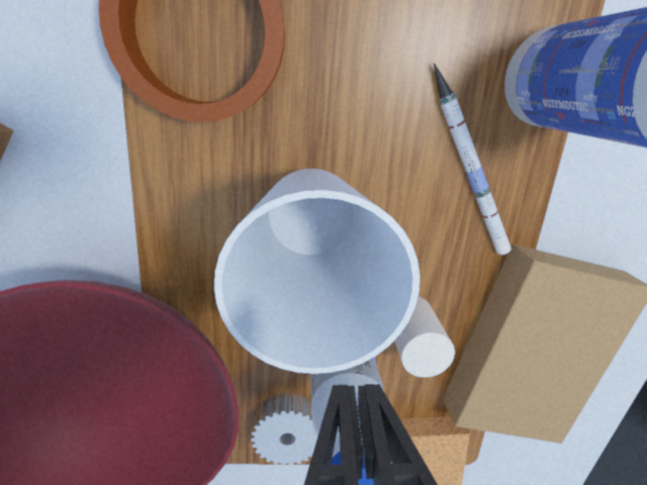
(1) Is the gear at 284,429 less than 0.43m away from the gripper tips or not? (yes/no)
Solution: Yes
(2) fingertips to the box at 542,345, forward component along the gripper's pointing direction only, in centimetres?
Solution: 15.3cm from the fingertips.
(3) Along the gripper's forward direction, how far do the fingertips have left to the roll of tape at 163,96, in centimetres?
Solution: The roll of tape at 163,96 is 15.3cm ahead.
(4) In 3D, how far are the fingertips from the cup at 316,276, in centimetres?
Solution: Distance is 15.2cm.
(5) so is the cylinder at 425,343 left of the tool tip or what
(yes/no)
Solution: No
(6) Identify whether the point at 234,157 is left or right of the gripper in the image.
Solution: Hmm, left.
